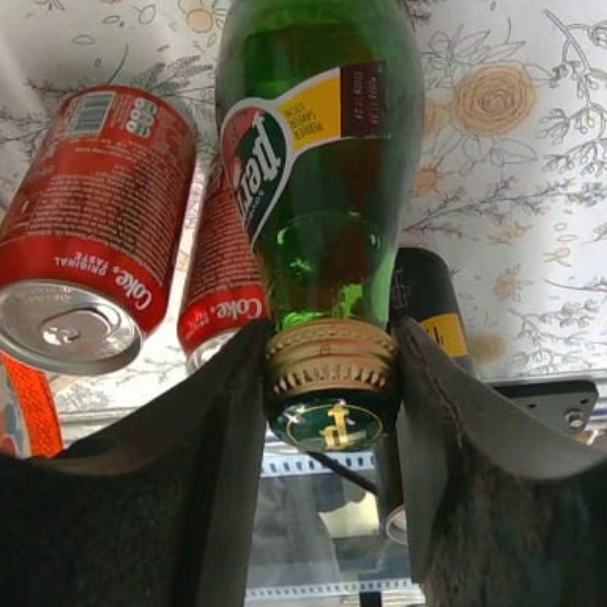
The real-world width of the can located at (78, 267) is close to 62mm.
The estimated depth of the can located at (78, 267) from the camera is 202mm.
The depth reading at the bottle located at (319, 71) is 166mm.
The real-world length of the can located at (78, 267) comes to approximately 121mm.
